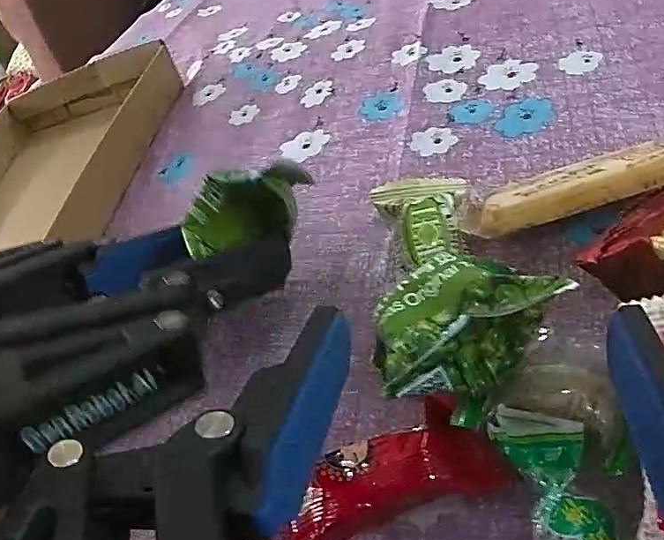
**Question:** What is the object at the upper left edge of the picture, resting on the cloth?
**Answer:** It is an open, shallow cardboard box.

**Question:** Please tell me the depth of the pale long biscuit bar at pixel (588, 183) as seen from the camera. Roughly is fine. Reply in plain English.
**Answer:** I'd estimate 15 centimetres.

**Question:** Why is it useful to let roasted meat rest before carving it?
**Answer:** Resting lets the juices settle back into the meat so fewer run out when it is cut.

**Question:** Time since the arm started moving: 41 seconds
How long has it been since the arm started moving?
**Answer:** It has been 41 seconds since the arm started moving.

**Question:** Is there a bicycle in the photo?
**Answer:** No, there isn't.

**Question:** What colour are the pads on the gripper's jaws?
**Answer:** Dark blue

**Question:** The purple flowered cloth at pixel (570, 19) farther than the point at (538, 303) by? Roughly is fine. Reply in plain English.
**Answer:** About 11 centimetres further away.

